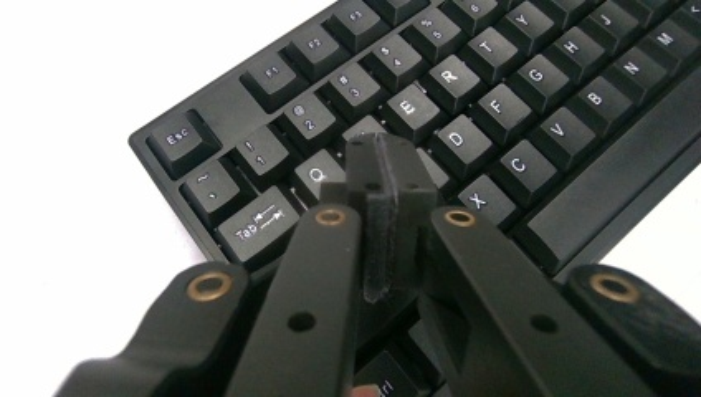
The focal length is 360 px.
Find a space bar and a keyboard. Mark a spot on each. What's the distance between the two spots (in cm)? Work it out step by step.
Space bar: pixel (567, 222), depth ≈ 10.7 cm
Keyboard: pixel (536, 95), depth ≈ 11.9 cm
Gap in the image plane ≈ 4.2 cm
Depth gap = 11.9 − 10.7 = 1.2 cm
Distance = √(gap in the image plane² + depth gap²) = √(4.2² + 1.2²) = 4.4 cm
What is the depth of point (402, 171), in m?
0.087
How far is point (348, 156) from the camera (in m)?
0.096
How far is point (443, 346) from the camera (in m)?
0.074
